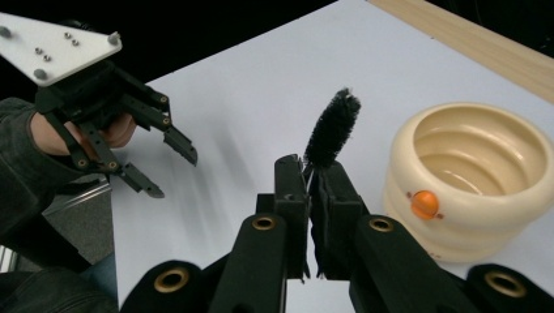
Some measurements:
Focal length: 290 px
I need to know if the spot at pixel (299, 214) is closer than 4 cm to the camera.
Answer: nope
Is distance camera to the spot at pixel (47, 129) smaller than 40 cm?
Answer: yep
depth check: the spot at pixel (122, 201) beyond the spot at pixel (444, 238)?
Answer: yep
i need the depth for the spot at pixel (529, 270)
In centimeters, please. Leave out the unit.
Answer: 22
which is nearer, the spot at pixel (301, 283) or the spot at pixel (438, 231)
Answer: spot at pixel (438, 231)
